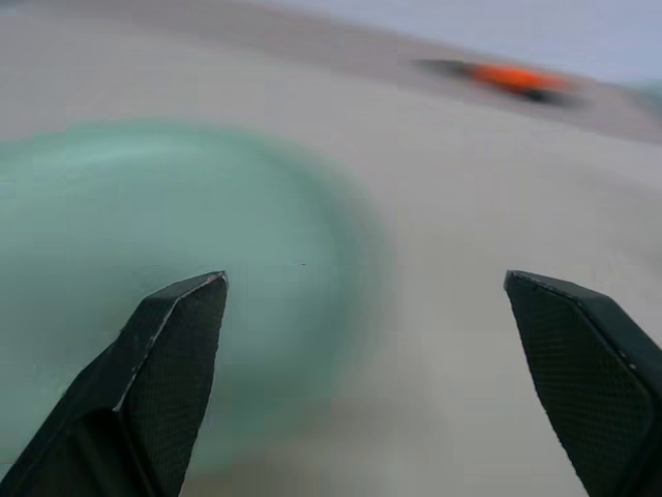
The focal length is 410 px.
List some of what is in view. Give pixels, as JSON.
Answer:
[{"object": "green plate", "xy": [156, 207]}]

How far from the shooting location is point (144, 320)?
0.07 m

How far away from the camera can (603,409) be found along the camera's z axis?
0.07 metres

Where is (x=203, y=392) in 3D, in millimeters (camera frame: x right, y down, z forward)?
(-26, 29, 84)

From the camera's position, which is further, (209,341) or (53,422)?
(209,341)

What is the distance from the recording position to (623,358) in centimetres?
6.3

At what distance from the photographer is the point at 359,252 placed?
209mm

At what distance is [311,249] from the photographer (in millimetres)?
205

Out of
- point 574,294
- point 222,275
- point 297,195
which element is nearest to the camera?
point 574,294

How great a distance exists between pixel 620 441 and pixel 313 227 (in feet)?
0.56

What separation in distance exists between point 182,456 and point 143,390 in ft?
0.06

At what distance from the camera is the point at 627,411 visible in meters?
0.06

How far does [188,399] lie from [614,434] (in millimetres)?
73

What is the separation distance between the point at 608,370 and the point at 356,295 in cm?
12.3

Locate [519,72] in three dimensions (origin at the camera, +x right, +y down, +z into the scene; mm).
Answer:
(237, -222, 507)

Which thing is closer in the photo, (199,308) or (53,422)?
(53,422)

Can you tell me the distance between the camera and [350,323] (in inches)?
6.61

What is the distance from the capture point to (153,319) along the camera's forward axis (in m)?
0.07
